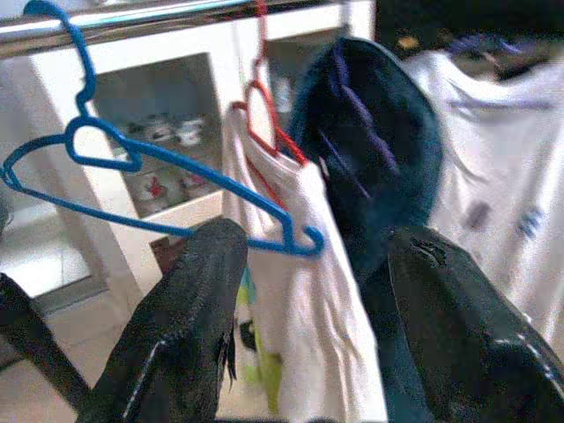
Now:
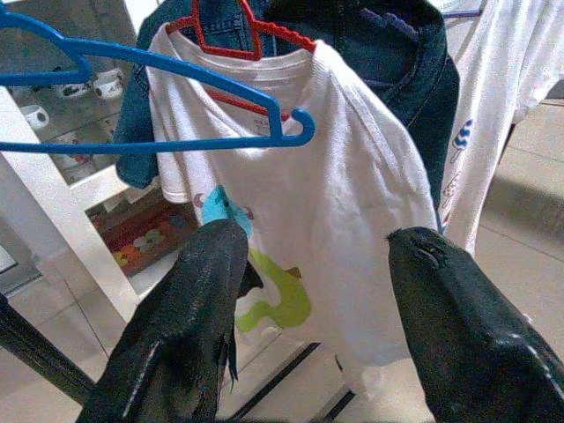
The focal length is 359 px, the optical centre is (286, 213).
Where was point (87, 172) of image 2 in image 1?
[160, 206]
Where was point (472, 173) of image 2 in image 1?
[539, 266]
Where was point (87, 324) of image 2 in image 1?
hidden
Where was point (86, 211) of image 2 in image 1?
[151, 243]
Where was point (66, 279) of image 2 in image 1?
[128, 297]
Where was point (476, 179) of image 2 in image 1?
[544, 273]
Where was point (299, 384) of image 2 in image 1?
out of view
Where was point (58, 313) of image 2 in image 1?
[115, 327]
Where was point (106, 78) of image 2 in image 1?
[189, 127]
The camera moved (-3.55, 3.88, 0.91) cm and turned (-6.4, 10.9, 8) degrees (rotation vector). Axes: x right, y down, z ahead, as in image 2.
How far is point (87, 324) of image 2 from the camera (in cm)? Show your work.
Match in image 1: hidden, so can't triangulate
Depth by eye ≈ 104.6 cm
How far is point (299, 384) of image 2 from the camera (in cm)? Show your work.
Match in image 1: out of view, so can't triangulate
Depth by eye ≈ 86.9 cm
